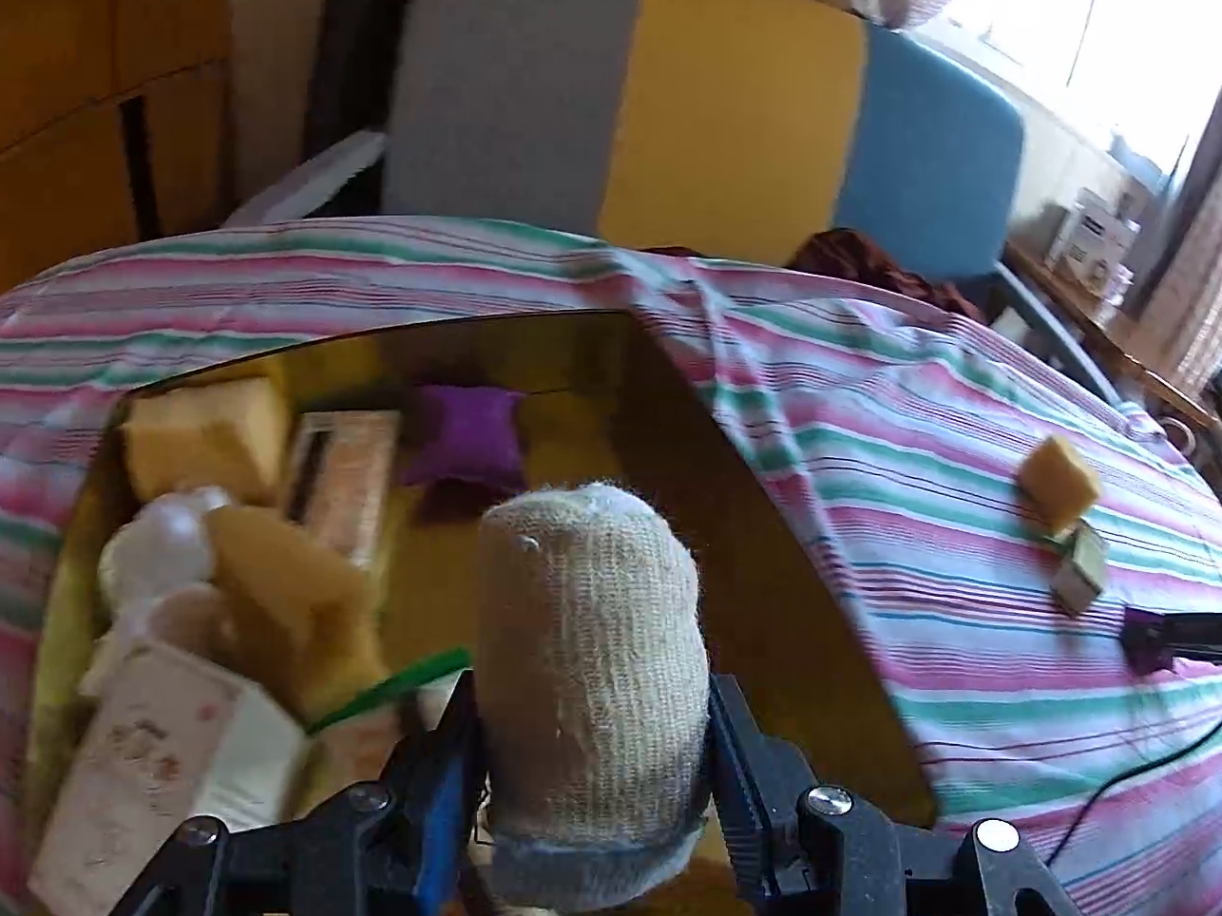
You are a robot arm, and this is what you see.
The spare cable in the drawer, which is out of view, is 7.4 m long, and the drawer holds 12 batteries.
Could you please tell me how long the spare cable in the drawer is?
The spare cable in the drawer is 7.4 m long.
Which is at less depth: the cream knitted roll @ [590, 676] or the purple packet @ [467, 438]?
The cream knitted roll
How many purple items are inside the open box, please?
Just one
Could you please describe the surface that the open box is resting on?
A striped cloth, like a bedspread
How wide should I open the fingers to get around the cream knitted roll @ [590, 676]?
0.04 meters
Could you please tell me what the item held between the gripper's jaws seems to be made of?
It seems to be made of knitted fabric.
